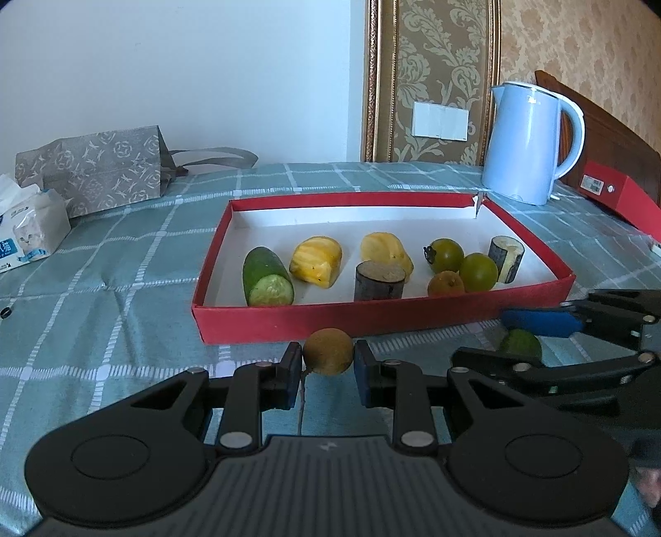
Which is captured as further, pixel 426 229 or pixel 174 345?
pixel 426 229

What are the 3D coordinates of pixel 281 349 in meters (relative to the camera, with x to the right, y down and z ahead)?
(-0.030, 0.048, 0.197)

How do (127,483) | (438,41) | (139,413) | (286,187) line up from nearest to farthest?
(127,483)
(139,413)
(286,187)
(438,41)

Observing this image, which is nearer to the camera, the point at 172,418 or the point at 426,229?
the point at 172,418

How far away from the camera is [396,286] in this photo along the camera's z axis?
203mm

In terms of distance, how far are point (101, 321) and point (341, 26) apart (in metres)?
0.794

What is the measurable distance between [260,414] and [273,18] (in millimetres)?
807

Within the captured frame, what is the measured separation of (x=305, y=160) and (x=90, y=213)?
20.97 inches

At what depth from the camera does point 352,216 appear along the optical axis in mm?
356

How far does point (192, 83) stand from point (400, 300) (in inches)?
28.10

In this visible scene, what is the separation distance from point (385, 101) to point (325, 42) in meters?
0.220

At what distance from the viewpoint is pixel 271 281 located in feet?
0.676

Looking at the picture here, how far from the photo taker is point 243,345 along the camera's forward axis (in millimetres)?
198

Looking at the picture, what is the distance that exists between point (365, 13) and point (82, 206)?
690 mm

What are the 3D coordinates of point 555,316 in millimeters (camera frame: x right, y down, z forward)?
(141, 25, 153)

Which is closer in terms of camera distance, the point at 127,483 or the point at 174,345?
the point at 127,483

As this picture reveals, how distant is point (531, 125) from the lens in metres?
0.435

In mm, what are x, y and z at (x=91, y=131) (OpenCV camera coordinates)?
(-598, -367, 549)

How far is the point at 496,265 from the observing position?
0.846 feet

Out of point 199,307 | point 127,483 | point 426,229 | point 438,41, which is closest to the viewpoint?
point 127,483

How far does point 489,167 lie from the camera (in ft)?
1.746

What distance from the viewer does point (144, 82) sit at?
538 mm

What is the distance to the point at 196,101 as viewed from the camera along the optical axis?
60.7cm
